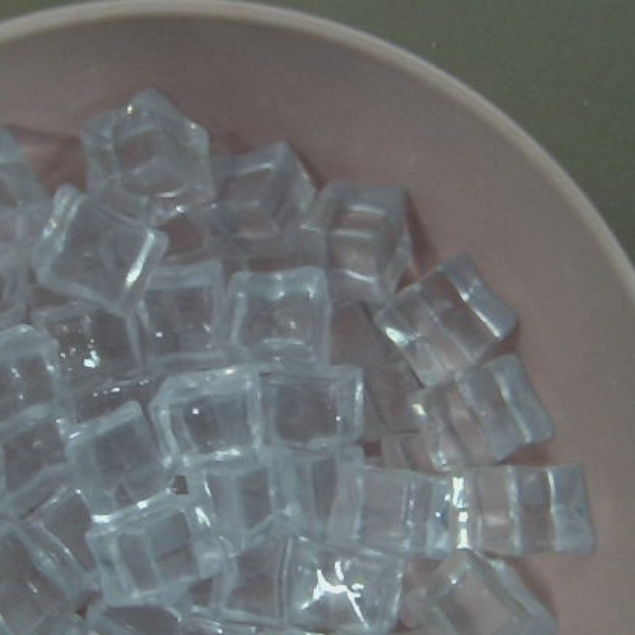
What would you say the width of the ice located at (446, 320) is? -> approx. 3.0 cm
